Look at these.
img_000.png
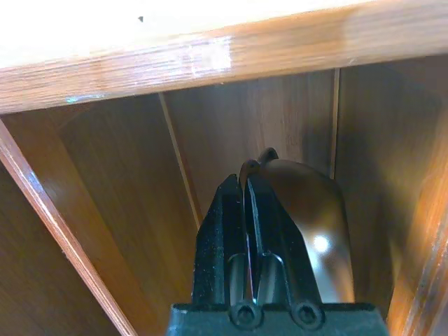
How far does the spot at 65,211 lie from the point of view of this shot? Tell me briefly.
13 cm, roughly.

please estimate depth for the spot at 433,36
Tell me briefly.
Somewhere near 7 cm.

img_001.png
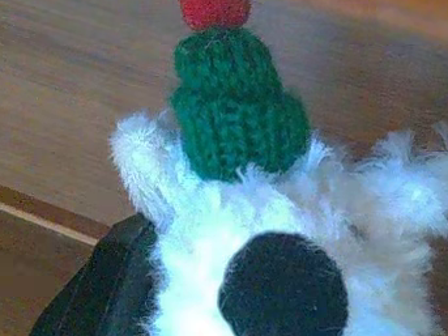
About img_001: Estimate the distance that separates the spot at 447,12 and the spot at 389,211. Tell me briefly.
4 cm or so.

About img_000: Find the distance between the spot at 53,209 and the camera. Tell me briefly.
12 cm or so.

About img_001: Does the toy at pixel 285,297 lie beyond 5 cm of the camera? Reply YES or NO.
YES.

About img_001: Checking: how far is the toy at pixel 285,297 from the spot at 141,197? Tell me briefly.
Estimated: 4 cm.

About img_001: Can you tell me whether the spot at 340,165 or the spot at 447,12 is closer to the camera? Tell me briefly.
The closer one is the spot at 447,12.

